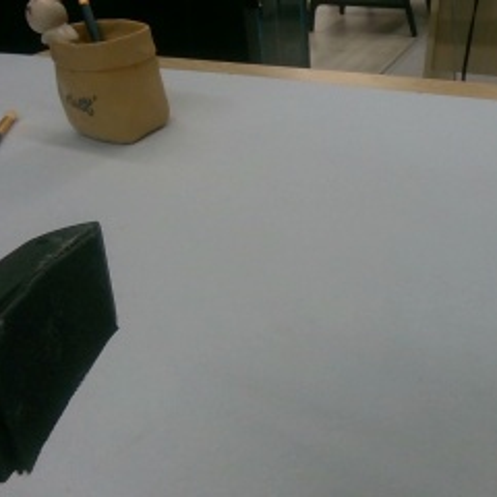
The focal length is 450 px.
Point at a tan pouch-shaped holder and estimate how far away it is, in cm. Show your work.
Position in the image: (112, 81)
Endpoints: (58, 93), (159, 70)
Size in pixels = √((159 - 58)² + (93 - 70)²) = 104 px
True size ≈ 8.1 cm
Distance = focal length × true size / size in pixels = 450 × 8.1 / 104 = 35.0 cm
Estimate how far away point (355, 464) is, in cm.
14.8
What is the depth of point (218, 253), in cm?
24.3
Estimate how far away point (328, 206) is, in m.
0.271
